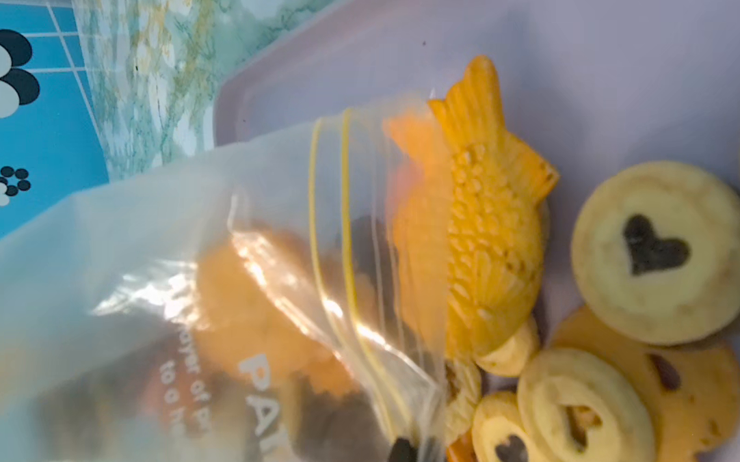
Input: Depth reading at the surface at column 200, row 116?
Output: About 29.9 centimetres
Input: What depth would a depth sensor at the camera report for the surface at column 734, row 82?
Output: About 7.6 centimetres
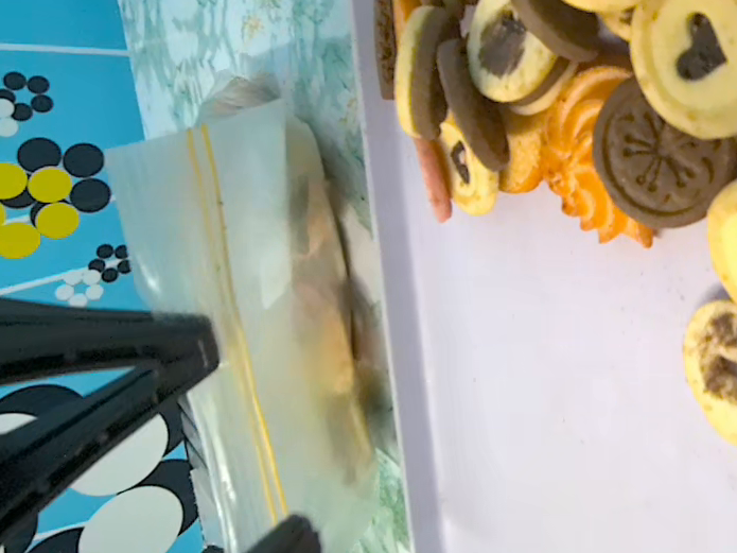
Input: Depth reading at the surface at column 579, row 155?
Output: About 15.0 centimetres
Input: What depth would a depth sensor at the camera report for the surface at column 159, row 6?
Output: About 52.1 centimetres
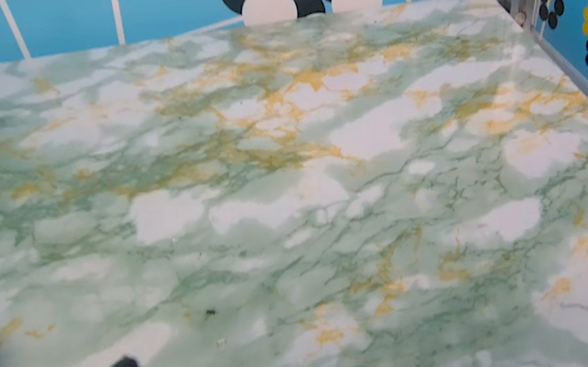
Input: Depth reading at the surface at column 440, row 191?
Output: About 29.7 centimetres
Input: What depth would a depth sensor at the camera report for the surface at column 47, row 280?
Output: About 29.5 centimetres
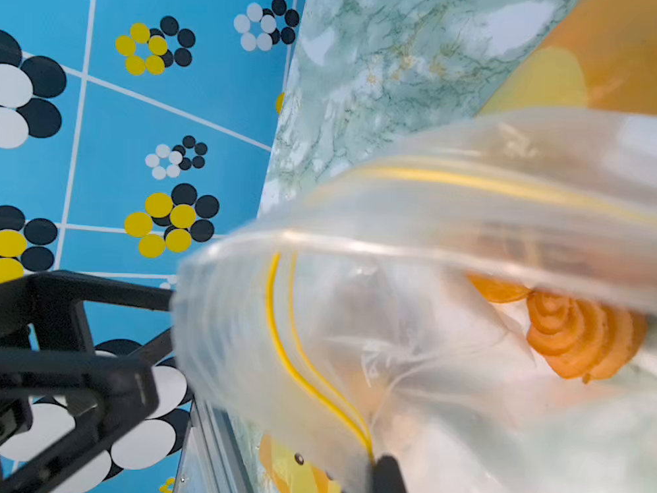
Input: Depth reading at the surface at column 627, row 442?
Output: About 14.9 centimetres
Input: What depth would a depth sensor at the camera report for the surface at column 203, row 167?
Output: About 50.8 centimetres
